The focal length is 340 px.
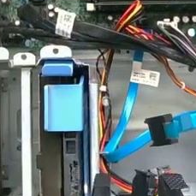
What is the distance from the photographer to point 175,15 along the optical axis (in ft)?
1.05

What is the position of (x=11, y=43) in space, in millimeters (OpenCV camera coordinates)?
(-83, -53, 330)

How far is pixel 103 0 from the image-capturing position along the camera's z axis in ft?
1.04

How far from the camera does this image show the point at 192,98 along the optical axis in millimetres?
348

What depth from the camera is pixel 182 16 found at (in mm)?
320

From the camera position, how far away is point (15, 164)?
355 mm

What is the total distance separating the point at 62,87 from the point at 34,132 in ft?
0.10

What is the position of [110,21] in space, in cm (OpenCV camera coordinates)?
(1.3, -7.5, 32.6)

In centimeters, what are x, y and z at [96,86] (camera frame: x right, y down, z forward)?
(-0.1, -0.7, 20.4)

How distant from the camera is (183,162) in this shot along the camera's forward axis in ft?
1.16

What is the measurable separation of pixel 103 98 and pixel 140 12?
0.07m

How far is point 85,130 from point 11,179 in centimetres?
18.3

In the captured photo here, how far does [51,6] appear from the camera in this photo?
0.32m

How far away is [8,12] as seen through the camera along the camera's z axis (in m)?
0.33

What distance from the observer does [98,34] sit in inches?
10.11

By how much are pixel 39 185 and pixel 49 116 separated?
4.1 centimetres

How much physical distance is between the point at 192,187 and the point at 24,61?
239 mm

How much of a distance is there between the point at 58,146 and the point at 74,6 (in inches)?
6.80
